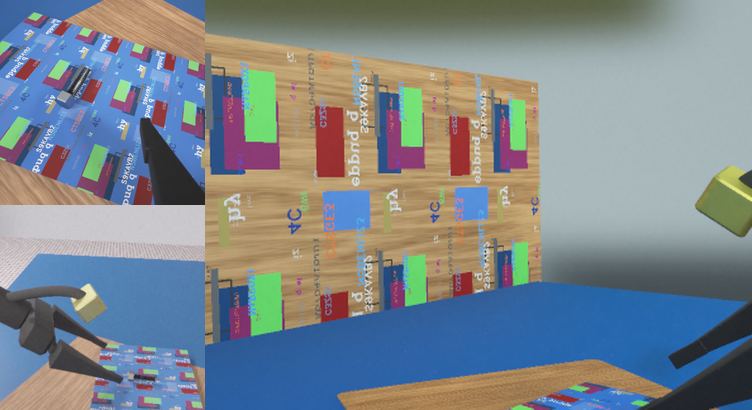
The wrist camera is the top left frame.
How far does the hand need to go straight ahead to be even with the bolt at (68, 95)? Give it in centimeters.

4.6 cm

